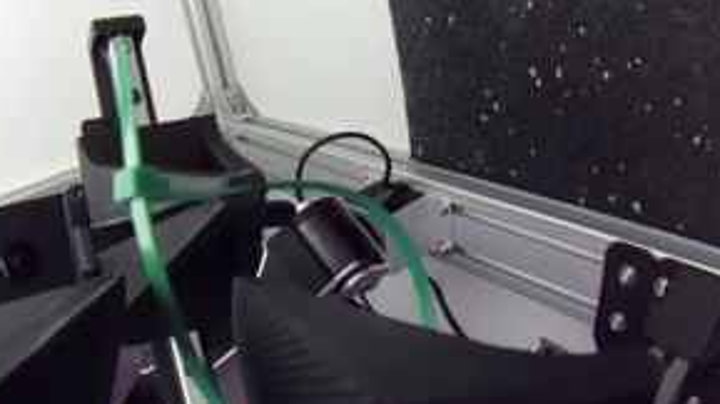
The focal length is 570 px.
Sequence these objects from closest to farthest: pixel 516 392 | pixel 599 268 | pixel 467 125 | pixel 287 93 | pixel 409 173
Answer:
1. pixel 516 392
2. pixel 599 268
3. pixel 467 125
4. pixel 409 173
5. pixel 287 93

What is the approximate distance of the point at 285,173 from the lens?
2.305 ft

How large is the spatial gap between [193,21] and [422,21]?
40.4 cm

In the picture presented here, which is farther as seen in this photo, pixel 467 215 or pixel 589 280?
pixel 467 215

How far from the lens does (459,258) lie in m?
0.505

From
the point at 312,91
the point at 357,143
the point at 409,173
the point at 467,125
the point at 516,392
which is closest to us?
the point at 516,392

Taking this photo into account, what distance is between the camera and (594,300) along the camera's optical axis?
1.328 ft

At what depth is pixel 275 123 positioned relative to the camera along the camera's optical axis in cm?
72.2

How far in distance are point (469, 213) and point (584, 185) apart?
0.366 ft

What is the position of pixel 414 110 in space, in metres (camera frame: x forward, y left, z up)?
(0.510, -0.051, 0.080)

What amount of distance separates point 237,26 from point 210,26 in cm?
5.0

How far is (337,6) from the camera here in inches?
21.55

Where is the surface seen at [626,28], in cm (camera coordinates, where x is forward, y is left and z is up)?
(32.4, -17.8, 10.0)

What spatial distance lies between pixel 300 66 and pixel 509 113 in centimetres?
29.8

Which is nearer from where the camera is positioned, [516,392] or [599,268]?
[516,392]

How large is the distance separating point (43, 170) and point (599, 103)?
66.0 cm

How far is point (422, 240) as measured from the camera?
50.9 centimetres

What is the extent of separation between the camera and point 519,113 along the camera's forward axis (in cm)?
42.2

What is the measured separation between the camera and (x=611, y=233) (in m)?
0.375

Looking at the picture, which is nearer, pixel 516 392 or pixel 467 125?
pixel 516 392

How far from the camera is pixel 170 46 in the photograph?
740 mm

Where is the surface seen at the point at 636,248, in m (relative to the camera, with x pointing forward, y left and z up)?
(0.352, -0.190, -0.035)

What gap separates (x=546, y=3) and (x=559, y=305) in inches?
8.76
